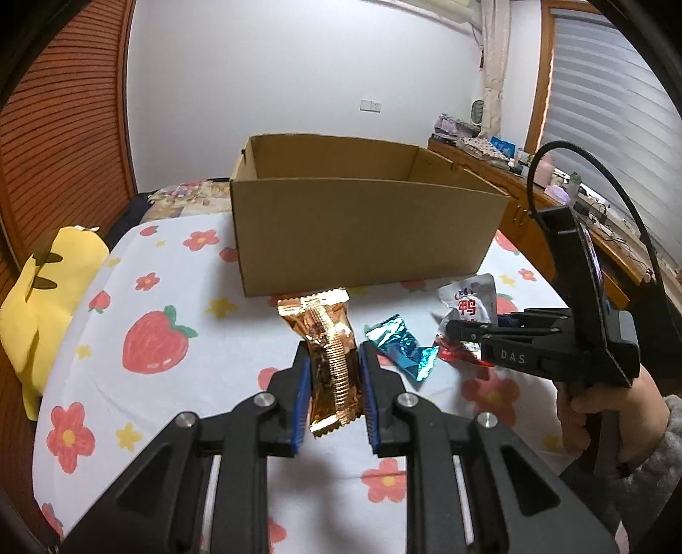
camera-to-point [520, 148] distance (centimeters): 143.7
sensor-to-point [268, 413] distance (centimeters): 7.3
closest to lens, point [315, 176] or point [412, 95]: point [315, 176]
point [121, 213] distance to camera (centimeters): 74.3
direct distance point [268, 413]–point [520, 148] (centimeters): 222.9
